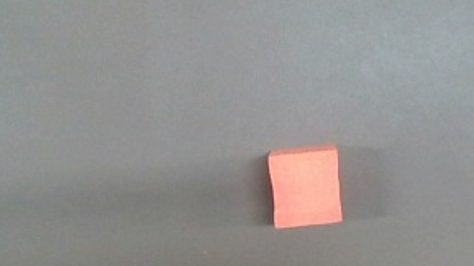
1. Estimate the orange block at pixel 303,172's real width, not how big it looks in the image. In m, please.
It measures about 0.056m.
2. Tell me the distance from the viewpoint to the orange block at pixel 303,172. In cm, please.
Approximately 52.9cm.
